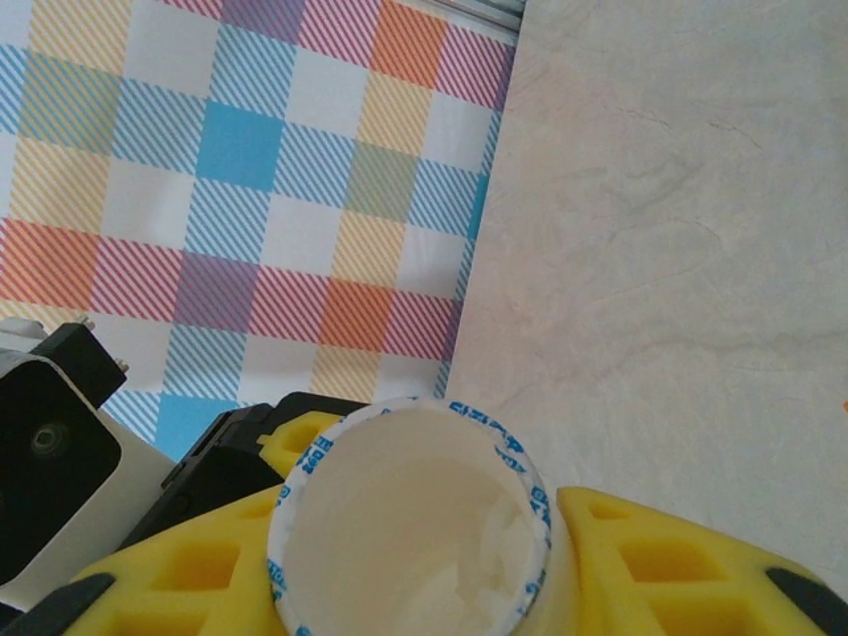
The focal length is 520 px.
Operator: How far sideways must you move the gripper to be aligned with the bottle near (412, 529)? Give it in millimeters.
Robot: 2 millimetres to the left.
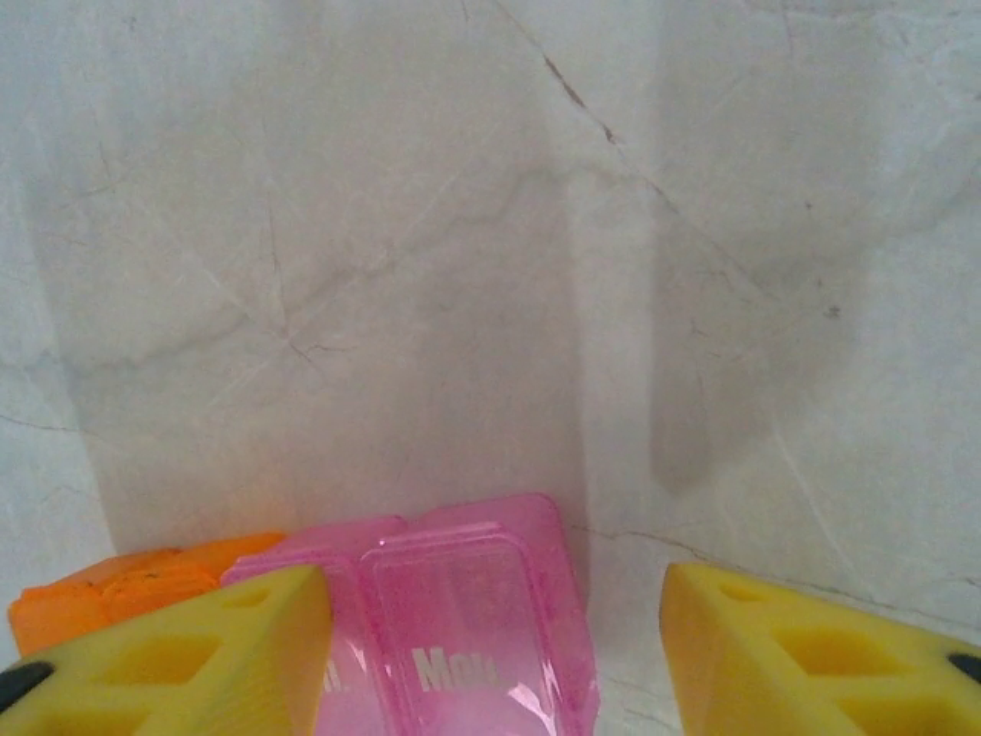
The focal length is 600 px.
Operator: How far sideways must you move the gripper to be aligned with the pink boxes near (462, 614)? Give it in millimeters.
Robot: 5 millimetres to the left.
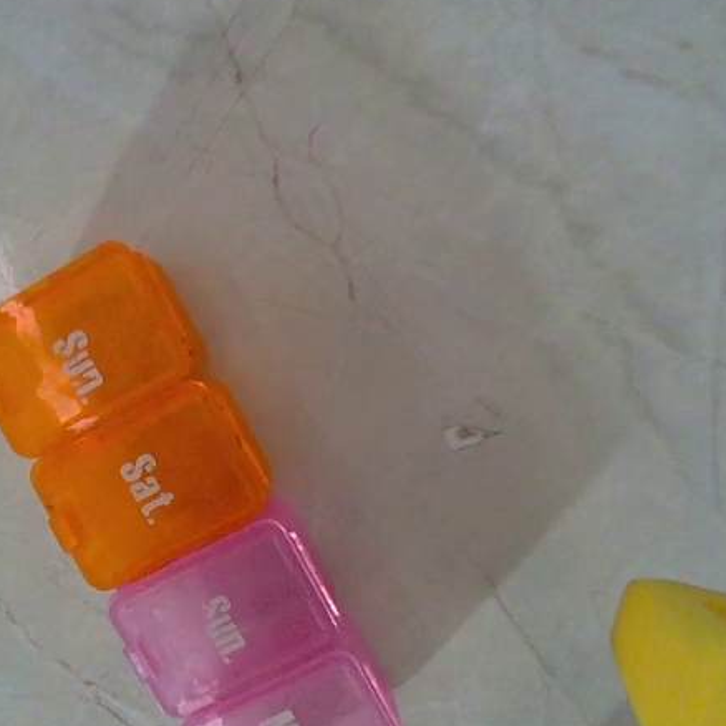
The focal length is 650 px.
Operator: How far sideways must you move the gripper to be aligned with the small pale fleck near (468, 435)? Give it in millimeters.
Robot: 39 millimetres to the right.
